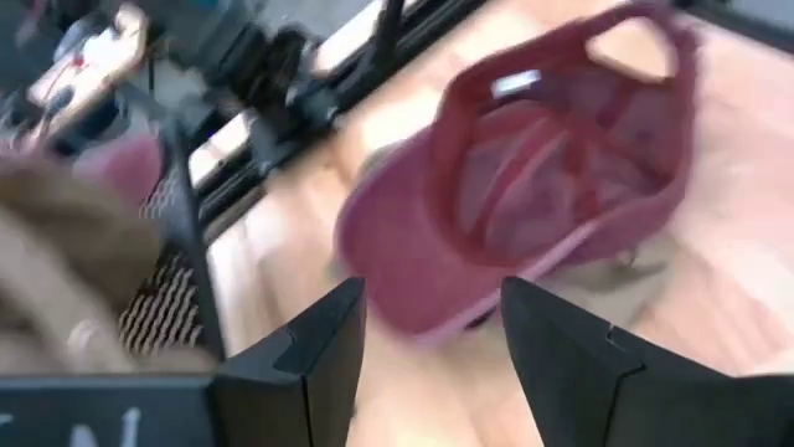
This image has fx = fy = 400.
| lateral correction for the maroon hat at (545,174) | right |
| remaining stroke from the jaw tips to the maroon hat at (545,174) (centimetres) | 17.9 |
